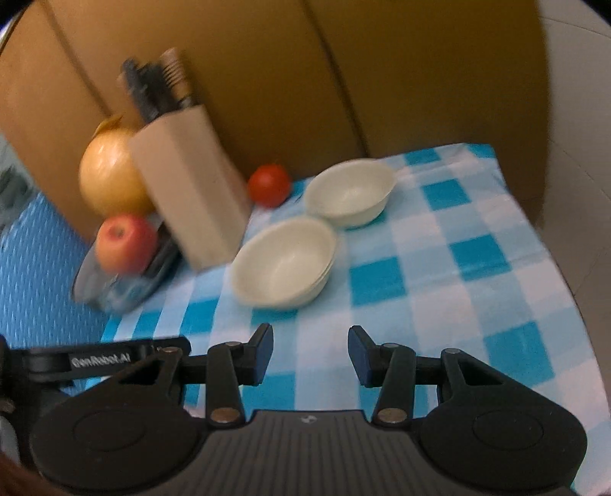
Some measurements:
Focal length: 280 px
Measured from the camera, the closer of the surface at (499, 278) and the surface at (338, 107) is the surface at (499, 278).
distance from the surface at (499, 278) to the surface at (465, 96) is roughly 299 mm
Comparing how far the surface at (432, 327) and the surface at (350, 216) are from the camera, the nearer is the surface at (432, 327).
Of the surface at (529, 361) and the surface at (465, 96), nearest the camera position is the surface at (529, 361).
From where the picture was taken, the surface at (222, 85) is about 352 mm away.
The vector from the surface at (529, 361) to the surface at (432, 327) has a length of 95 mm.
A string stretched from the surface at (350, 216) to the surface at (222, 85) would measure 282 mm.
